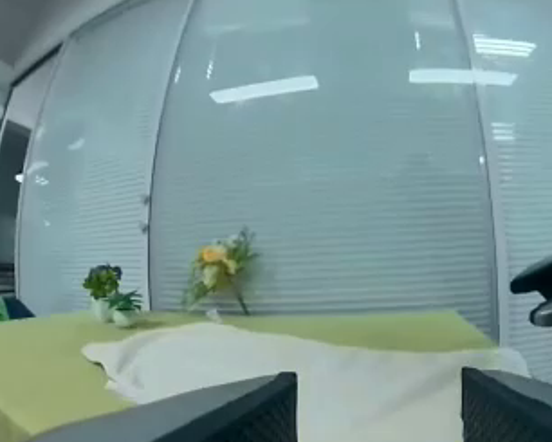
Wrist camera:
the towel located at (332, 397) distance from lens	252 millimeters
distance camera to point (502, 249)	535 millimeters
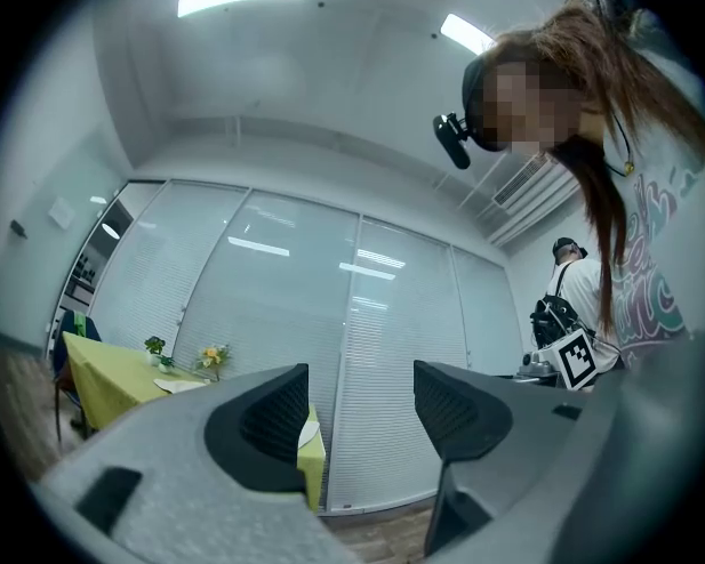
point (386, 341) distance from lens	1158 millimeters
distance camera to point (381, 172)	2054 millimeters
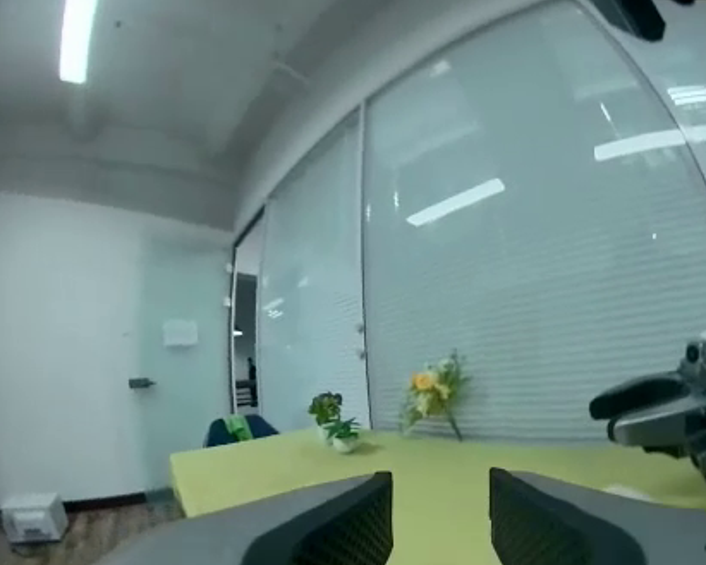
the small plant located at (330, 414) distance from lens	729 millimeters
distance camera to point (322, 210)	1402 millimeters
